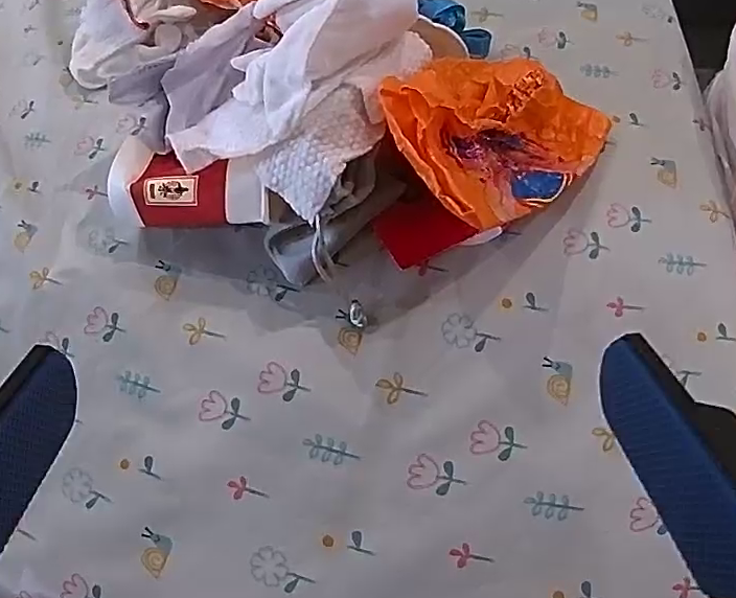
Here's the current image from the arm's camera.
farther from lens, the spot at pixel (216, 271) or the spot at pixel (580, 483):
spot at pixel (216, 271)
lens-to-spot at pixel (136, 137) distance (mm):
307
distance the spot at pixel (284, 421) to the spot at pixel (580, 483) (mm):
130
